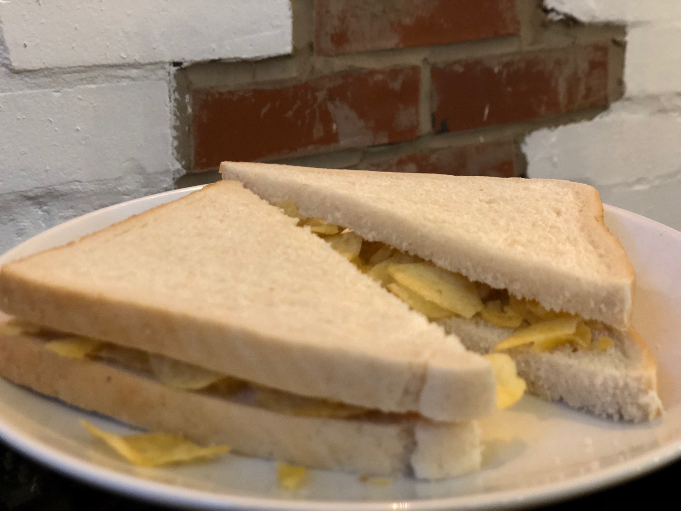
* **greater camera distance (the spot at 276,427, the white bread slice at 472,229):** the white bread slice at 472,229
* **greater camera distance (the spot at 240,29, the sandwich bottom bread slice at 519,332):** the spot at 240,29
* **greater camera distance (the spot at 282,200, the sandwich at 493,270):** the spot at 282,200
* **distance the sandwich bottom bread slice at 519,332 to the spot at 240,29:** 6.5 inches
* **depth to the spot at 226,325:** 8.4 inches
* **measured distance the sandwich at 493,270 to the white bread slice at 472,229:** 0.7 inches
